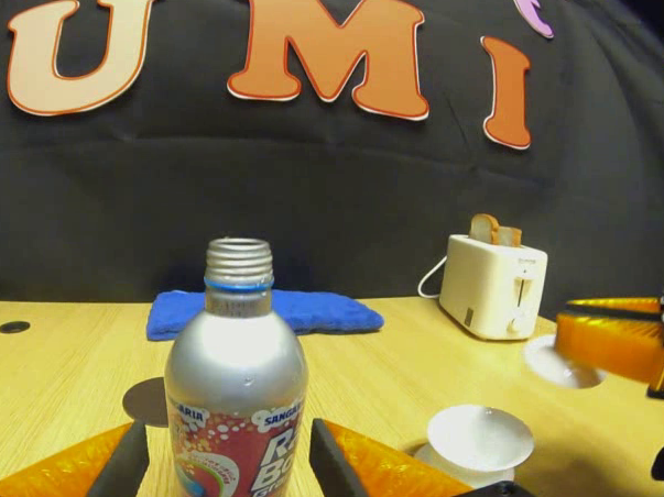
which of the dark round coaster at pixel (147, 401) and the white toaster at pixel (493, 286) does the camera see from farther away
The white toaster is further.

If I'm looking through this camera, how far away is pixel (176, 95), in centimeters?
I'd estimate 47.3cm.

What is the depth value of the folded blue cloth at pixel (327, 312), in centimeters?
It's about 50.5cm away.

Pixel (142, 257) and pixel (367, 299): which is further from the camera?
That would be pixel (367, 299).

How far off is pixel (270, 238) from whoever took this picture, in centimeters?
The depth is 57.7cm.

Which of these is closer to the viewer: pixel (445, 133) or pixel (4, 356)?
Pixel (4, 356), it seems.

